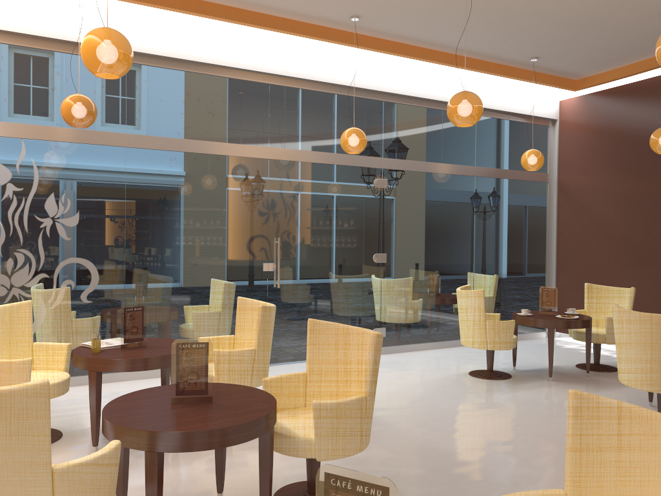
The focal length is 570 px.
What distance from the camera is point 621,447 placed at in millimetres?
1905

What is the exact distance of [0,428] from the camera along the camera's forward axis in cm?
203

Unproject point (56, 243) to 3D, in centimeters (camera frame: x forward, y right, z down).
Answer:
(579, -277, -4)

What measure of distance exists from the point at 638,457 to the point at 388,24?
224 inches

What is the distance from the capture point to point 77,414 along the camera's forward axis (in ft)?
16.2

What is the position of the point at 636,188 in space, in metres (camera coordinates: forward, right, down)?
(8.00, 4.27, -0.83)

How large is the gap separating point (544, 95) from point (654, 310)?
3.61m

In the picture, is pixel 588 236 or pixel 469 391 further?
pixel 588 236

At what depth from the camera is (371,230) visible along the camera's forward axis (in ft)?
24.9

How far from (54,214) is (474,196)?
5.61 meters

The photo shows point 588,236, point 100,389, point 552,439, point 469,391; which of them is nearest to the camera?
point 100,389

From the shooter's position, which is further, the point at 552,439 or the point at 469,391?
the point at 469,391

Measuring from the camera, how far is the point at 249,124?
6.75 metres

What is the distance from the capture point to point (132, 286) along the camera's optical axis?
6.15 meters

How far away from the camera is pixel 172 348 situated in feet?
9.69

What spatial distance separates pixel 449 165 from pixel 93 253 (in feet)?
16.1

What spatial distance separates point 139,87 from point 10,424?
483 centimetres

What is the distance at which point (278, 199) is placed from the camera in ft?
22.8

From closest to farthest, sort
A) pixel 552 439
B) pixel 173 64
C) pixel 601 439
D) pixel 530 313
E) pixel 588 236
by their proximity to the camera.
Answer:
pixel 601 439 → pixel 552 439 → pixel 173 64 → pixel 530 313 → pixel 588 236

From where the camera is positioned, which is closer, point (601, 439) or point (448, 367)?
point (601, 439)

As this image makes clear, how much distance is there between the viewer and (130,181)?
612 cm

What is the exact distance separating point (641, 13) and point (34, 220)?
21.9ft

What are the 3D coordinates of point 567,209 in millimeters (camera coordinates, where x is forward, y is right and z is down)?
(9011, 3734, -605)
